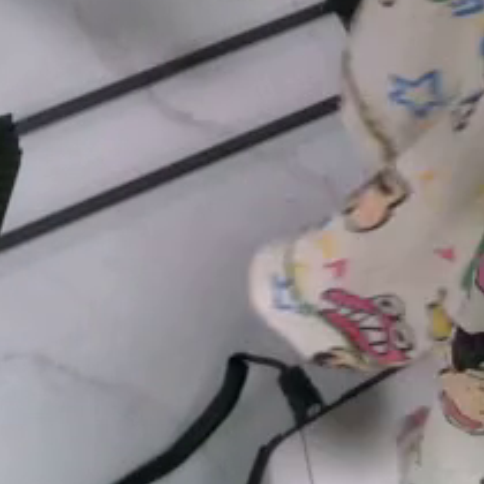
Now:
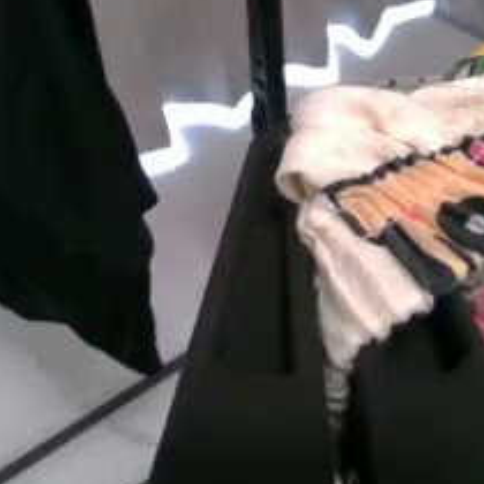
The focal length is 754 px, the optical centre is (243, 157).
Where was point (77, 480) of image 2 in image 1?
[104, 147]
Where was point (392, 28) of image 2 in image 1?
out of view
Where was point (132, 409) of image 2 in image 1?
[176, 85]
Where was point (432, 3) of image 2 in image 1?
out of view
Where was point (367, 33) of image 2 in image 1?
out of view
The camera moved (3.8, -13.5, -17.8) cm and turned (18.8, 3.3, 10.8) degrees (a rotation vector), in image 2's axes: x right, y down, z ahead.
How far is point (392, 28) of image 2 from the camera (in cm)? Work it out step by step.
Match in image 1: out of view, so can't triangulate
Estimated depth ≈ 183.6 cm
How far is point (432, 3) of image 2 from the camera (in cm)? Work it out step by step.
Match in image 1: out of view, so can't triangulate
Estimated depth ≈ 186.1 cm
